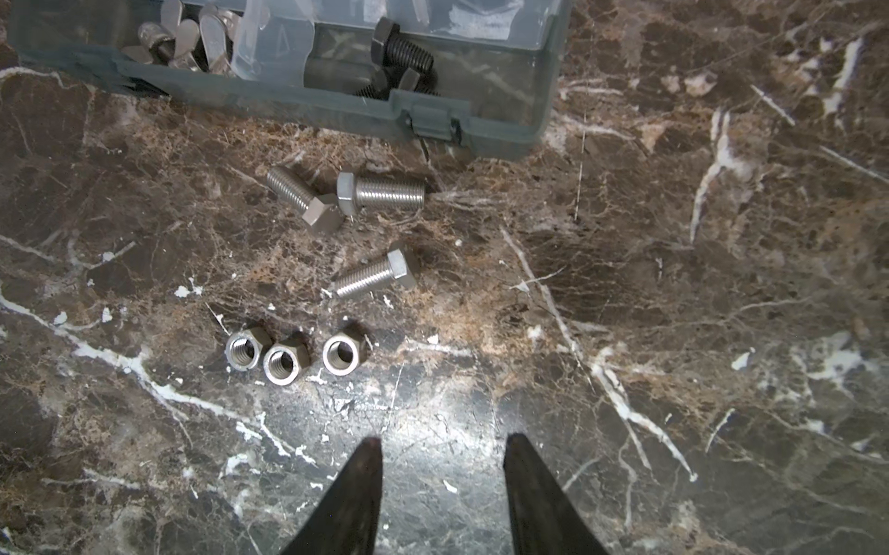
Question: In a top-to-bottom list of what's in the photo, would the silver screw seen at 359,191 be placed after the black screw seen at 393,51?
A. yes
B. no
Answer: A.

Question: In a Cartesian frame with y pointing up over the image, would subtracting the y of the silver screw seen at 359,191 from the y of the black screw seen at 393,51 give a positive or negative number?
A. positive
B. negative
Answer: A.

